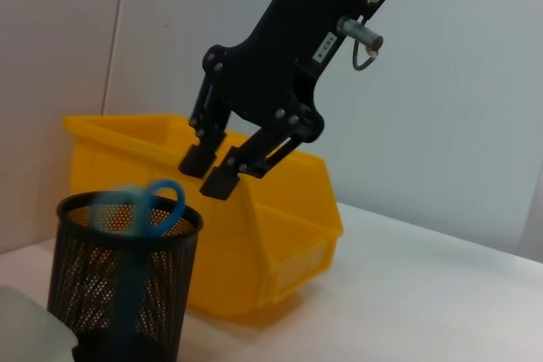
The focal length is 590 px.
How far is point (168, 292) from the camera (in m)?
0.33
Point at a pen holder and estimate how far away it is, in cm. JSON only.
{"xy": [119, 290], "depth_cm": 31.8}
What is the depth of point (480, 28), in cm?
81.3
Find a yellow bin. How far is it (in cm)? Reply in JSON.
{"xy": [238, 276], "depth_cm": 43.6}
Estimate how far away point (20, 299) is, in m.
0.32
